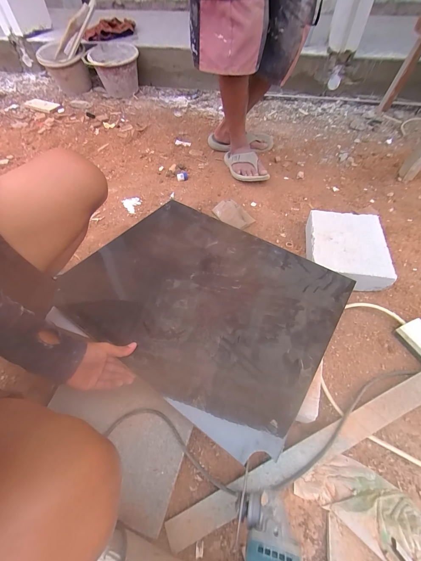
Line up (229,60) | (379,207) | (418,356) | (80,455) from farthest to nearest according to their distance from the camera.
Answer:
(379,207) → (229,60) → (418,356) → (80,455)

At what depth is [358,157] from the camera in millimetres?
1069

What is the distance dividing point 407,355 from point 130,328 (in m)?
0.615

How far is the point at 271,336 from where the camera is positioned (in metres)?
0.502

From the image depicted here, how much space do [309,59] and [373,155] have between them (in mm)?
583

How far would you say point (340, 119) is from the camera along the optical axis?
48.94 inches

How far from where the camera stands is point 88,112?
4.807 feet

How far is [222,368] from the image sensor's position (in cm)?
46.5

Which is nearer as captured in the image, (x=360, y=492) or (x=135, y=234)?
(x=360, y=492)

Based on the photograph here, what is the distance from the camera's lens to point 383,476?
17.63 inches

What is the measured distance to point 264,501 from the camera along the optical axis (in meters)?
0.332

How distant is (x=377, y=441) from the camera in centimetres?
47.0

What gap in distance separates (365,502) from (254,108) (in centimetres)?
162.3

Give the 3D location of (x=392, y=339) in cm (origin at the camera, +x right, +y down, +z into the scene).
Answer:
(42.7, 13.9, 57.2)

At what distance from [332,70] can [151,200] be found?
3.883 feet

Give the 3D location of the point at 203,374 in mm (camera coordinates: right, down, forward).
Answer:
(-13, 176, 459)

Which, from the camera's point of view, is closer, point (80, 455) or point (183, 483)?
point (80, 455)

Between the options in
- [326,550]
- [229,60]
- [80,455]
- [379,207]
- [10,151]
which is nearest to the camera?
[80,455]

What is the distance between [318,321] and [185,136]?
46.60 inches

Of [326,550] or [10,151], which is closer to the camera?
[326,550]

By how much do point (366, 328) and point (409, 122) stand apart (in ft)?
4.155

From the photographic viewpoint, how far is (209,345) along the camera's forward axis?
492mm

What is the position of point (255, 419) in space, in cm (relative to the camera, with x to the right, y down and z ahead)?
(7.6, 23.3, 40.9)
